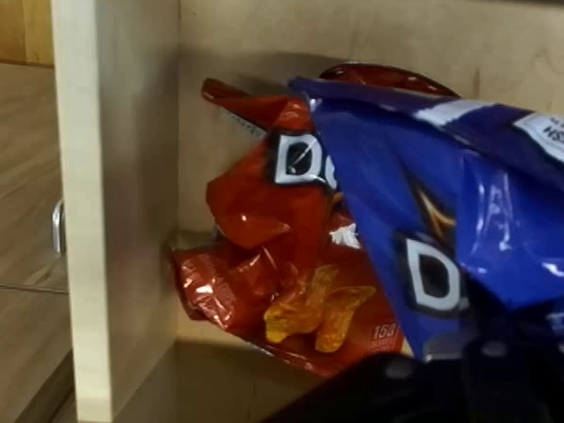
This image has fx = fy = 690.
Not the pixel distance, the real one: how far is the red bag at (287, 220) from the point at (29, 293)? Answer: approx 7.4 in
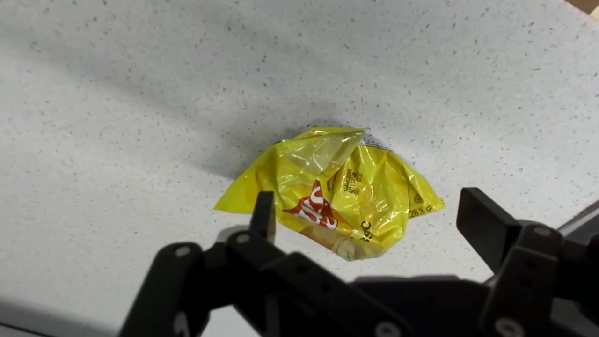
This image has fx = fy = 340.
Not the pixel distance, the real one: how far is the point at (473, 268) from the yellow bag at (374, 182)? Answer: approx 6.2 in
